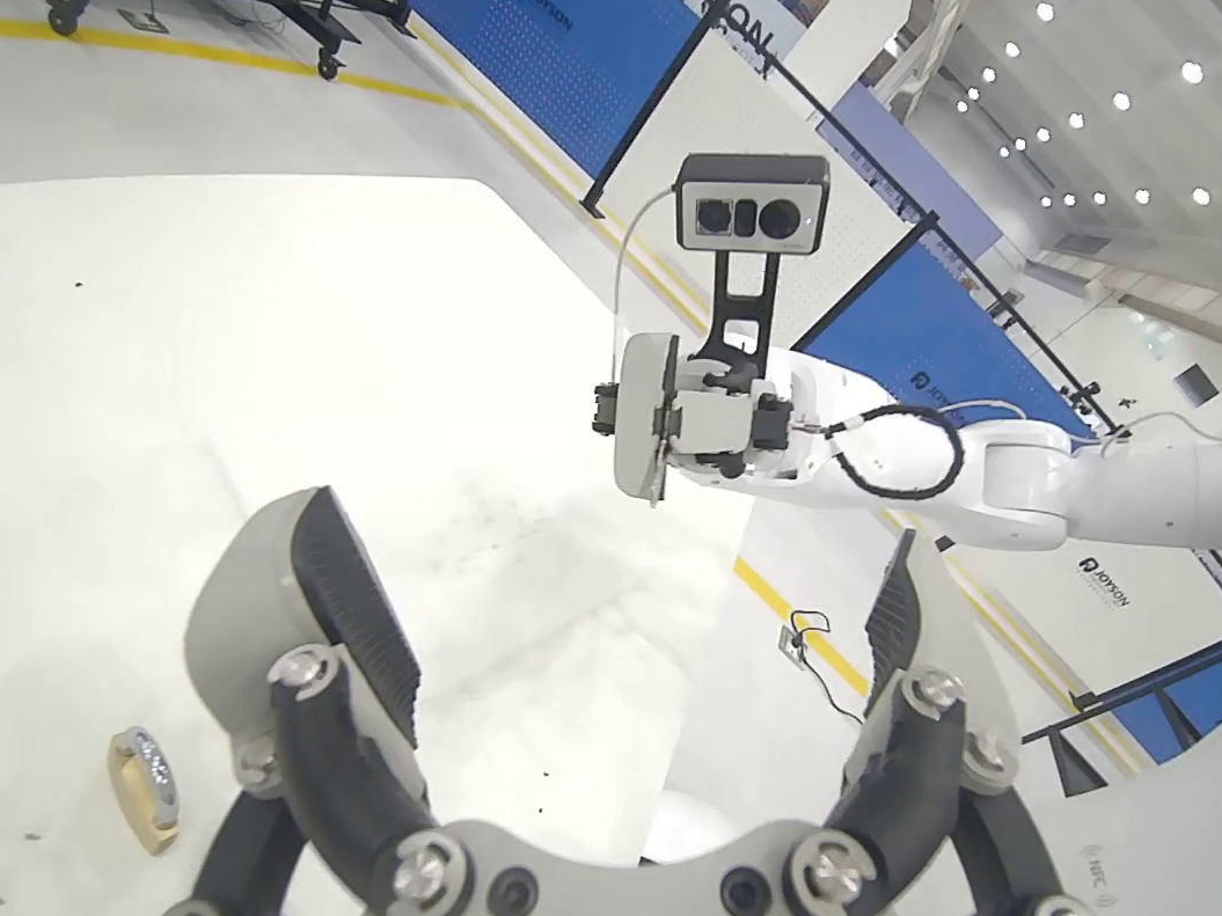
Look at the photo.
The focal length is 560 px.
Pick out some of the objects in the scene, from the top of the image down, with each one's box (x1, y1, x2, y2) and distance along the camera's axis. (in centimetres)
1. white partition panel: [602, 34, 908, 345]; 274.6 cm
2. blue partition panel: [818, 82, 1002, 262]; 387.5 cm
3. blue partition panel: [800, 243, 1091, 438]; 295.9 cm

